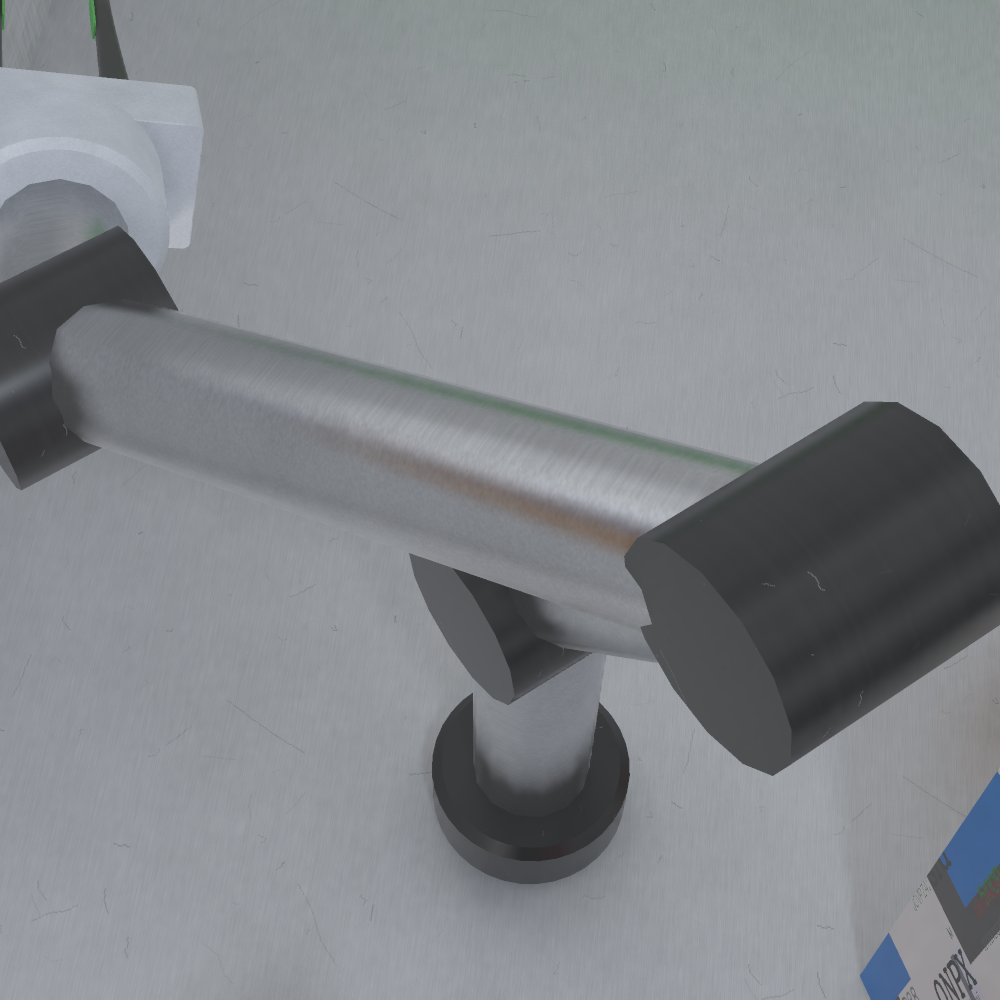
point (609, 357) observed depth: 836 millimeters
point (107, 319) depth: 518 millimeters
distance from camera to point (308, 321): 844 millimeters
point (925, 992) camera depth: 624 millimeters
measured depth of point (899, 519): 372 millimeters
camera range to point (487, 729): 635 millimeters
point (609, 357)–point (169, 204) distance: 254 millimeters
